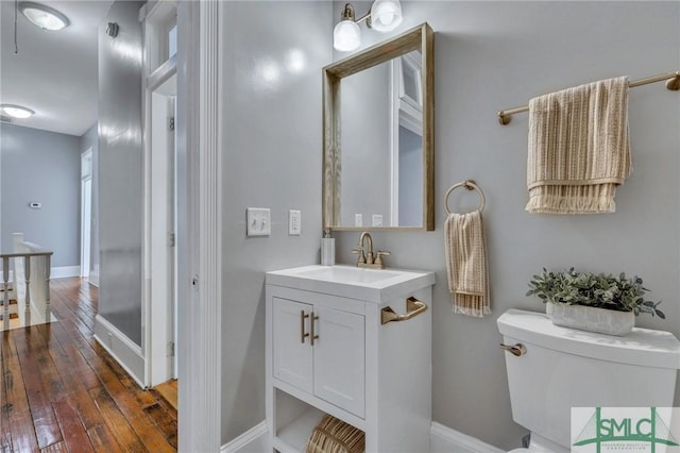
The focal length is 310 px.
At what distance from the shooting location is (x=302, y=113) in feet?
5.11

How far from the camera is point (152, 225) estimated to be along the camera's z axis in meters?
2.00

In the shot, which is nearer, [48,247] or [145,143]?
[145,143]

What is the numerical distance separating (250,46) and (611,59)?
1.33 metres

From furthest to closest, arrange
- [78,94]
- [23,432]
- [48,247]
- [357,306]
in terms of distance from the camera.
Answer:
[48,247] → [78,94] → [23,432] → [357,306]

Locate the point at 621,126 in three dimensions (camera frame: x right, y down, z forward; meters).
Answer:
(0.83, -0.30, 0.92)

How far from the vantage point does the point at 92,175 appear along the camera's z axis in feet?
17.9

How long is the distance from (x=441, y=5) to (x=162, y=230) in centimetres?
202

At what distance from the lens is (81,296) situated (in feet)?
14.2

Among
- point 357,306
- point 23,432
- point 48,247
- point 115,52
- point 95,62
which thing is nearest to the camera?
point 357,306

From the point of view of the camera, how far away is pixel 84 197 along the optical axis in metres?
5.93

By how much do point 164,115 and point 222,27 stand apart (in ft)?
3.55

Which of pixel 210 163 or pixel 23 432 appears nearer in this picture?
pixel 210 163

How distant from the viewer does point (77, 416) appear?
165 centimetres

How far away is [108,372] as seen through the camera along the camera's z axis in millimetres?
2145

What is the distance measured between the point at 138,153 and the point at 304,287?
5.56ft

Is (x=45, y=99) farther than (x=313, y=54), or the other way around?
(x=45, y=99)

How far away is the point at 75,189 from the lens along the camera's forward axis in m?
5.95

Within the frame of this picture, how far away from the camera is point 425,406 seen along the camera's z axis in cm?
131

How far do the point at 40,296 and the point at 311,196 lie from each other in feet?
11.6

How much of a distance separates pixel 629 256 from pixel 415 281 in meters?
0.67

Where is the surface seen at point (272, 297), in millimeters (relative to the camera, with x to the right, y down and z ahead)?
(-292, 306, 1341)

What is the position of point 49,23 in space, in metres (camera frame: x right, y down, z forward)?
(-2.38, -1.66, 2.53)
